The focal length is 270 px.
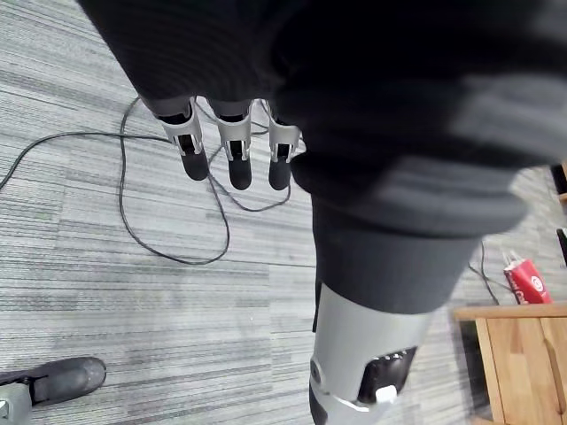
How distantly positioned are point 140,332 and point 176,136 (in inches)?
21.27

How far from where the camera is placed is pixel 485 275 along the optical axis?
130.7 cm

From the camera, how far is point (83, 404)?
484 millimetres

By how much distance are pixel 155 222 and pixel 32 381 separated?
33.7cm

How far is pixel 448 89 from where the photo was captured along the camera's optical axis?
0.155 ft

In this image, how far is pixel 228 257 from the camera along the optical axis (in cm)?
66.7

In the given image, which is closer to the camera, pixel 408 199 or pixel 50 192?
pixel 408 199

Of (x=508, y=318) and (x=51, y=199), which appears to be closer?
(x=51, y=199)

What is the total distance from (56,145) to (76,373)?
44.7cm

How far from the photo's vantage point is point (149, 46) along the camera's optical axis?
7.1cm

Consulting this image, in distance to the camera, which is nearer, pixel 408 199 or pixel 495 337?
pixel 408 199

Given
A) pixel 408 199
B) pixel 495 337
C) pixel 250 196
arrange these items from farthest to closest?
pixel 495 337, pixel 250 196, pixel 408 199

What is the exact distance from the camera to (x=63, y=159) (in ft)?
1.822

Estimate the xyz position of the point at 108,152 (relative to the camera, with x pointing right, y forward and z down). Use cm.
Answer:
(-40.3, 59.9, -15.3)

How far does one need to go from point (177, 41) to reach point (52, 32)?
0.838 metres

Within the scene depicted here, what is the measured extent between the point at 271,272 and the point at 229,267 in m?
0.117

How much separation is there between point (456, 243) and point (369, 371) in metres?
0.041

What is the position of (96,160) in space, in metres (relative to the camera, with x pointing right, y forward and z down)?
(-0.420, 0.584, -0.132)

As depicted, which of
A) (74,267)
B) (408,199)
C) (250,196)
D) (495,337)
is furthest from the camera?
(495,337)

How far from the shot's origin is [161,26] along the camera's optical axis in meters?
0.064

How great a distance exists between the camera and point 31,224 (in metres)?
0.507

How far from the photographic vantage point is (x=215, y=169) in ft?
2.321

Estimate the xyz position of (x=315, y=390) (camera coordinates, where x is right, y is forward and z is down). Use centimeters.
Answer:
(0.9, 9.3, 5.9)
